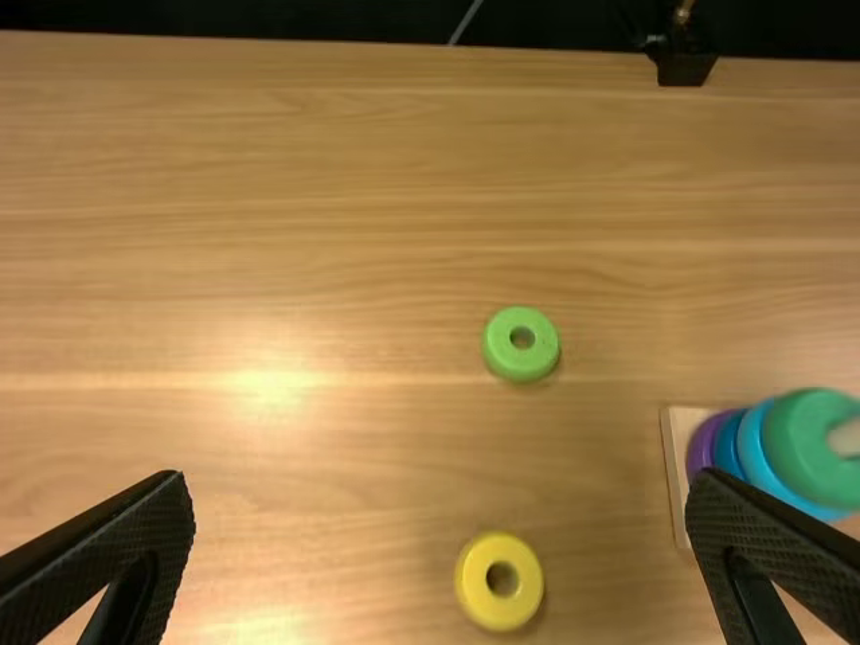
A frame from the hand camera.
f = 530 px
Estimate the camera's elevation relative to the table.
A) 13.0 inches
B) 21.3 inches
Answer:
A) 13.0 inches
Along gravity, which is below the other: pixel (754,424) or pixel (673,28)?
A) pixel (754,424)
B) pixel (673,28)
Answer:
B) pixel (673,28)
